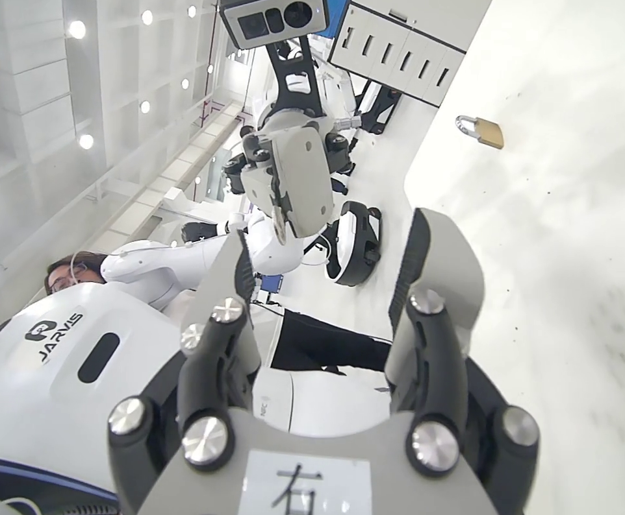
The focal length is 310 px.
Q: Camera distance of the padlock at pixel (481,133)?
A: 37.9 centimetres, roughly.
Q: If I'm looking through this camera, how far away is the tabletop at pixel (603,100)?
A: Maybe 25.4 centimetres.
Q: Judging from the image, how far is the tabletop at pixel (603,100) from the padlock at pixel (481,133)?
A: ~13.4 centimetres
